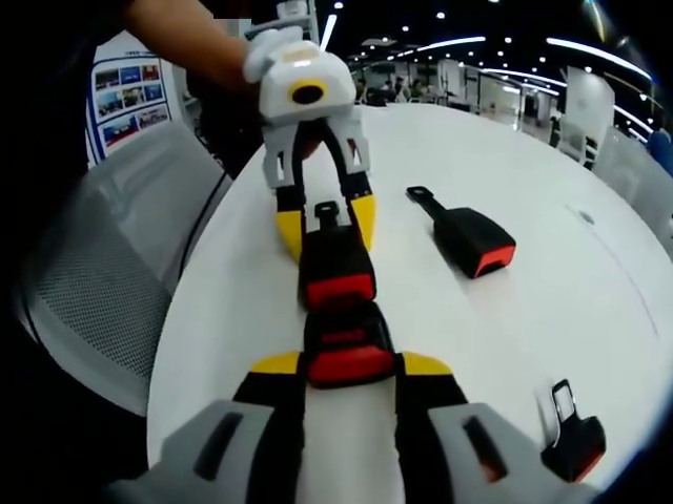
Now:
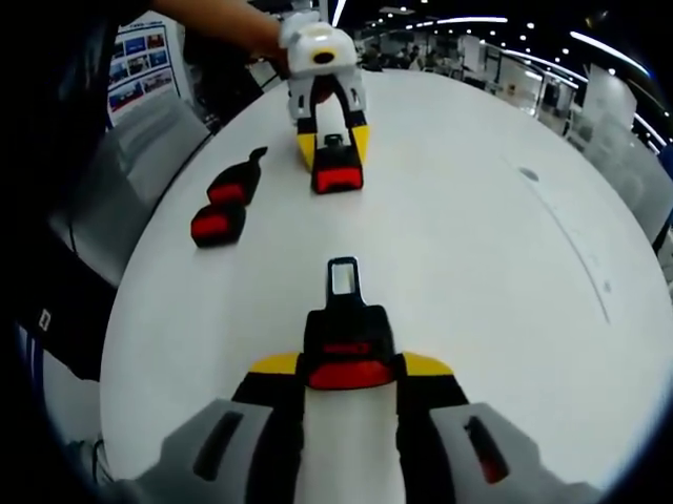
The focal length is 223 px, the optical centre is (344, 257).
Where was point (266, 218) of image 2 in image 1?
[415, 325]
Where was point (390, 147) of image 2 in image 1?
[484, 204]
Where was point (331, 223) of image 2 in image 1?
[499, 320]
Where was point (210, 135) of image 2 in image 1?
[226, 177]
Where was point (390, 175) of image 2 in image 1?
hidden
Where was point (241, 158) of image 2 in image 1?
hidden
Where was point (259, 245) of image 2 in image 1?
hidden
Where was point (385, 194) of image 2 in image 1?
[522, 271]
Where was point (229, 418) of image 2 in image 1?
on the gripper
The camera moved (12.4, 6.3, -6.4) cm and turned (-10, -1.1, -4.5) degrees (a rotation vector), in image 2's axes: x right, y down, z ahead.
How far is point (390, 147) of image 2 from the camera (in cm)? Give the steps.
In image 1: (484, 204)
Lens distortion: too large to triangulate
Depth by eye ~ 28.3 cm
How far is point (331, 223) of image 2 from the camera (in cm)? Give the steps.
In image 1: (499, 320)
Lens distortion: too large to triangulate
Depth by eye ~ 19.7 cm
